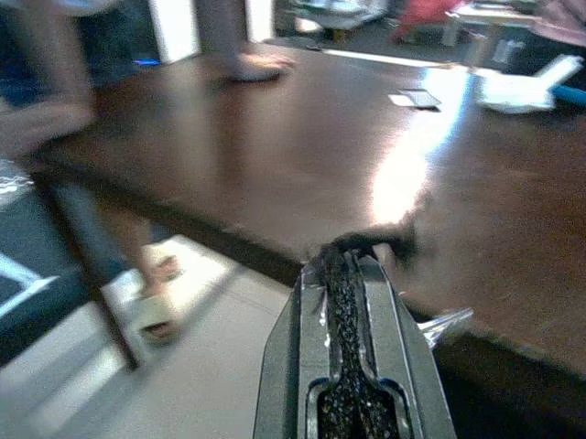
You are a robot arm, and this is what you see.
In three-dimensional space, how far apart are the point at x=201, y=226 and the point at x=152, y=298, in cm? 77.1 centimeters
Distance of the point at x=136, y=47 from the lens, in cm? 85.7 centimeters
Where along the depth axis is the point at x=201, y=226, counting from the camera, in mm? 348 millimeters
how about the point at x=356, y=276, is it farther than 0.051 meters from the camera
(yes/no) Yes
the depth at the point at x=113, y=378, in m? 0.915 meters
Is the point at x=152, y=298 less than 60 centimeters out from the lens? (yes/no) No
